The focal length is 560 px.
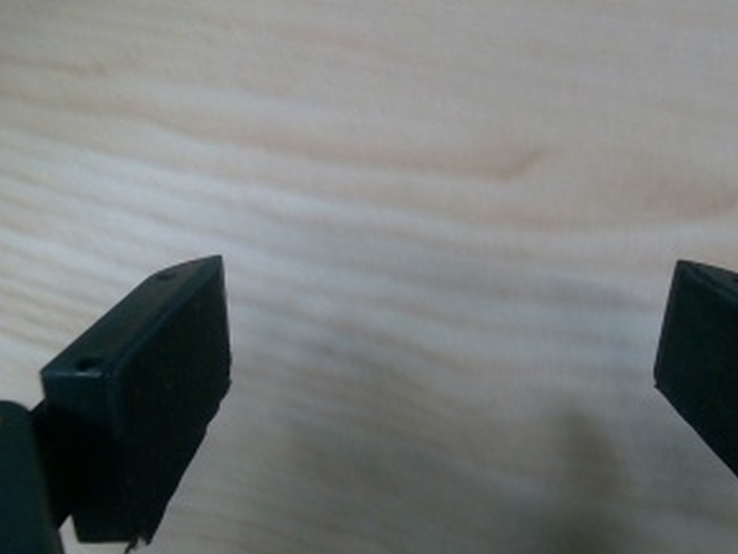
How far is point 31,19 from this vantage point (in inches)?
7.28

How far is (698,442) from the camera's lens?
123 mm

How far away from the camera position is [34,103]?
0.168m

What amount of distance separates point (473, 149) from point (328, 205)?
0.043 m

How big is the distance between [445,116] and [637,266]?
0.067m

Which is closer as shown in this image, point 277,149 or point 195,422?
point 195,422

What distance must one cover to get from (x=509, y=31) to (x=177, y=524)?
6.50 inches

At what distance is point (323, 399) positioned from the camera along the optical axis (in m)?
0.131

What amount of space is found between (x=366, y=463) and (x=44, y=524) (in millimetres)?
82

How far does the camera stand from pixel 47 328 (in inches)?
5.49

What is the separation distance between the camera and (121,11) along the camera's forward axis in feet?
0.607

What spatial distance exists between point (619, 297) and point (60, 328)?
140 millimetres

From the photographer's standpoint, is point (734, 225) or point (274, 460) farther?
point (734, 225)

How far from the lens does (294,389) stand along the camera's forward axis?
5.19 inches

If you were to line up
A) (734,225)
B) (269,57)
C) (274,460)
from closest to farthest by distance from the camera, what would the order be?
(274,460) → (734,225) → (269,57)

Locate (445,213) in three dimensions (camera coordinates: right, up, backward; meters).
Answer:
(0.021, 0.017, -0.149)

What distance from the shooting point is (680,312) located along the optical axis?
0.293ft

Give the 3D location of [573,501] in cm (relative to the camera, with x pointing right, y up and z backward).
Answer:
(4.4, -4.8, -11.9)

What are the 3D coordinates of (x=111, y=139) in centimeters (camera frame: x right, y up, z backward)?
(-7.5, 4.0, -16.2)

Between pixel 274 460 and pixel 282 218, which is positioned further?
pixel 282 218

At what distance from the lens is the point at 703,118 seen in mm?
159

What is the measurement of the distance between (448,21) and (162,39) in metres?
0.092

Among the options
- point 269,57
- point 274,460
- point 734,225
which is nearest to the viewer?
point 274,460
